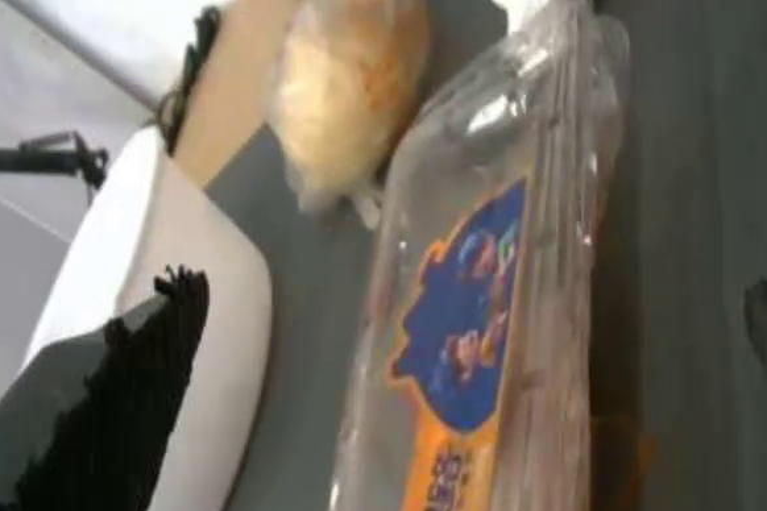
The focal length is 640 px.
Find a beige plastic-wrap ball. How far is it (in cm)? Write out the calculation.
Location: (351, 66)
Edge pixels: (281, 50), (418, 93)
Size in the image = sqrt((418 - 281)**2 + (93 - 50)**2) = 144 px
Actual size ~ 7.0 cm
Distance from the camera = focal length * actual size / size in the image = 640 * 7.0 / 144 = 31.1 cm
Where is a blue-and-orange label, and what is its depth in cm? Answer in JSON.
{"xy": [456, 323], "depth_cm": 20.5}
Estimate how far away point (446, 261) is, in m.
0.22
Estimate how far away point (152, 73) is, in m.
0.99
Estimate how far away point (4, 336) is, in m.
1.12
